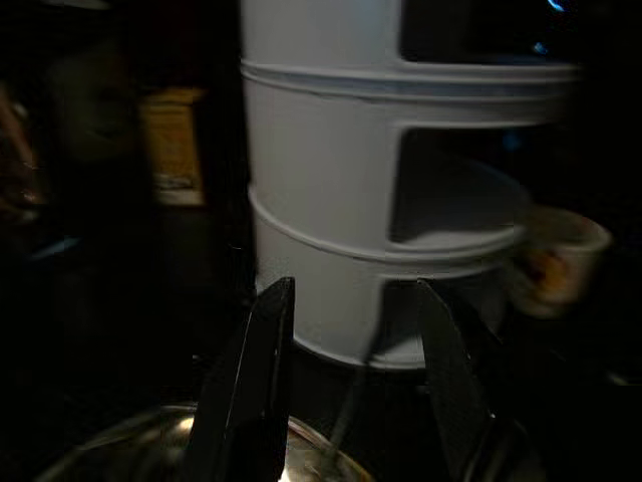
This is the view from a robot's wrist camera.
Find the distance between point 332,30 and the camera. I need it in millimeters. Use a full sentence. Answer: From the viewpoint of this photo, point 332,30 is 203 mm away.
Point 469,310 is how far from the camera in millimeters? Use a full sentence. Answer: From the lens, point 469,310 is about 91 mm away.
distance camera point 501,240
I need it in millimeters. Use a full sentence. Answer: The camera is separated from point 501,240 by 257 mm.
Tell me the distance from the camera to point 268,266. I need it in millimeters. Use a full sentence. Answer: The picture puts point 268,266 at a depth of 320 mm.
closest to cam between point 353,230 and point 407,82? Use a full sentence. Answer: Depth-wise, of point 353,230 and point 407,82, the nearer is point 407,82.
Give the depth of point 350,408 relative to the camera. I need it in millimeters. Use a full sentence. Answer: Point 350,408 lies at roughly 283 mm from the camera.
